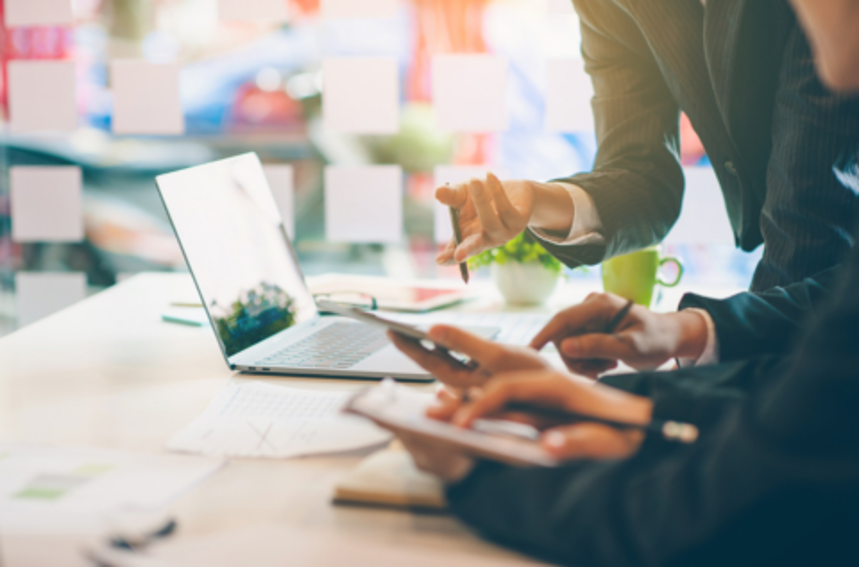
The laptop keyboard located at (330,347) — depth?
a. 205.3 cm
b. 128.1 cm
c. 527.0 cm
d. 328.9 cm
b. 128.1 cm

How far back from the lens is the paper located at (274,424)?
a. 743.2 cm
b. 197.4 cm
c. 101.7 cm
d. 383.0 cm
c. 101.7 cm

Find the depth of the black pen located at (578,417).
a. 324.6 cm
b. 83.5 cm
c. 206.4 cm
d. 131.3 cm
b. 83.5 cm

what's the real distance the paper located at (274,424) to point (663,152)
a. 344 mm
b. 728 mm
b. 728 mm

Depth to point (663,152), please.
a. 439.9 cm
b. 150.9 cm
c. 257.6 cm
b. 150.9 cm

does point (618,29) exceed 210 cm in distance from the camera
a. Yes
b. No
b. No

